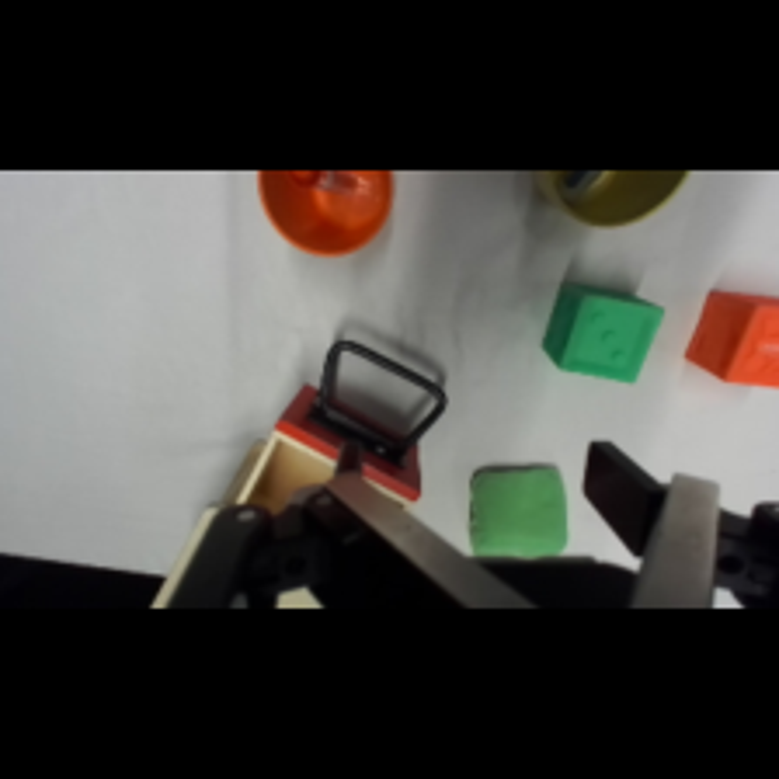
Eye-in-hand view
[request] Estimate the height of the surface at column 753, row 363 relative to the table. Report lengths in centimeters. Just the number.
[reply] 5.3
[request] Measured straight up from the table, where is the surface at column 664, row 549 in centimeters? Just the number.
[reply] 27.8
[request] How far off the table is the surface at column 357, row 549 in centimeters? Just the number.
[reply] 27.3
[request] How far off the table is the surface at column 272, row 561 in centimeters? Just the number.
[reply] 27.2
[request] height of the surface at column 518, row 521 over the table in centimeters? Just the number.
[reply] 3.2
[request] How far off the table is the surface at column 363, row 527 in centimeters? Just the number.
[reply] 27.2
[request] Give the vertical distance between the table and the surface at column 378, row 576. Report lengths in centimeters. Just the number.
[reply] 28.0
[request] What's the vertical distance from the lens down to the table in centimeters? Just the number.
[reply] 34.6
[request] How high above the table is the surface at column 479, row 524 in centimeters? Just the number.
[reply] 3.2
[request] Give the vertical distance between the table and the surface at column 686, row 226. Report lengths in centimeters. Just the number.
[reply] 0.0
